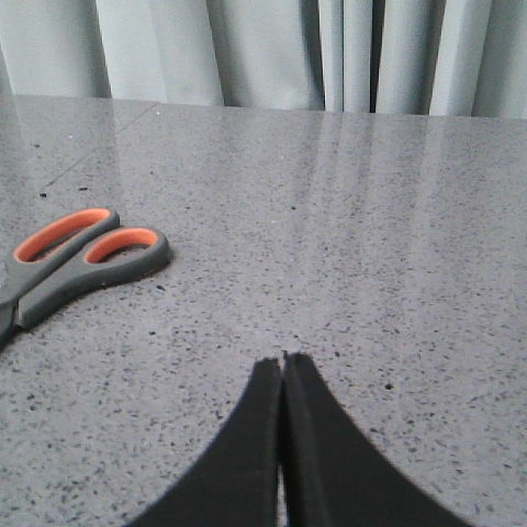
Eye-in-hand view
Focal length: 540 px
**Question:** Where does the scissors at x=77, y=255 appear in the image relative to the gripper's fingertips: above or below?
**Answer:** The scissors at x=77, y=255 appears above the gripper's fingertips in the image.

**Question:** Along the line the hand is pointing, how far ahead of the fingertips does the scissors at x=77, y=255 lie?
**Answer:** The approach-axis offset between the TCP and the scissors at x=77, y=255 is 171 millimeters.

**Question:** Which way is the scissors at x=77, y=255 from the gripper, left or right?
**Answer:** The side of the gripper that the scissors at x=77, y=255 is on is the left.

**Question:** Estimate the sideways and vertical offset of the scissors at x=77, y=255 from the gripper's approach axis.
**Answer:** To center the scissors at x=77, y=255 on the tool axis, the gripper moves 109 millimeters left and 31 millimeters down.

